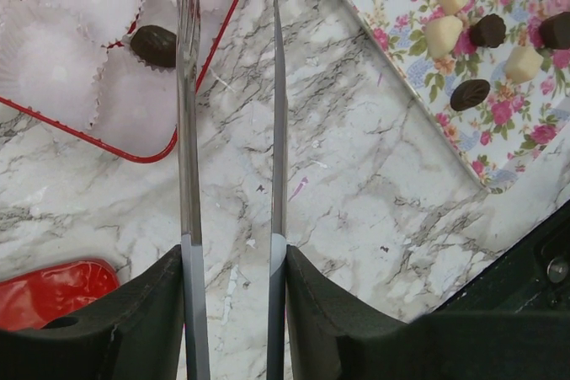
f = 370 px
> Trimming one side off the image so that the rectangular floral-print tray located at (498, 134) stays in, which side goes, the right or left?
Left.
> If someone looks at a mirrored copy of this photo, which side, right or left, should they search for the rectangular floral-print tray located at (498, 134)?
Left.
